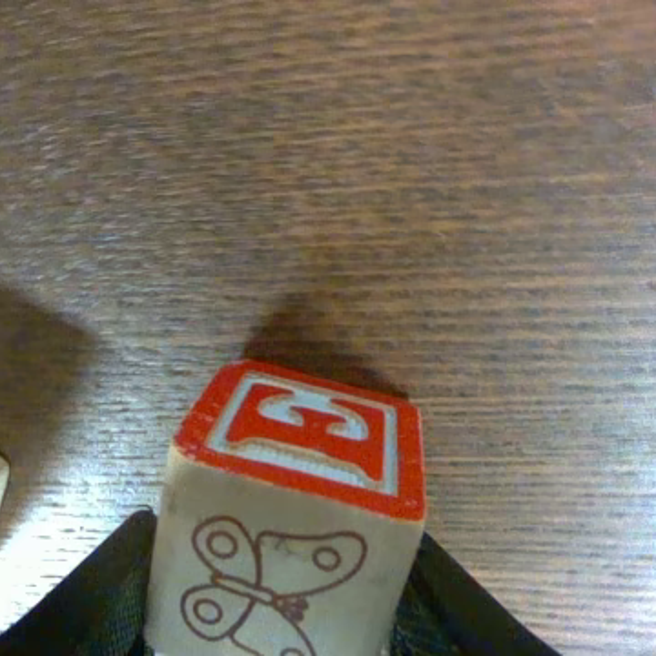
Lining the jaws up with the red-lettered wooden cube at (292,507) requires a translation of 0.3 cm right and 2.5 cm up.
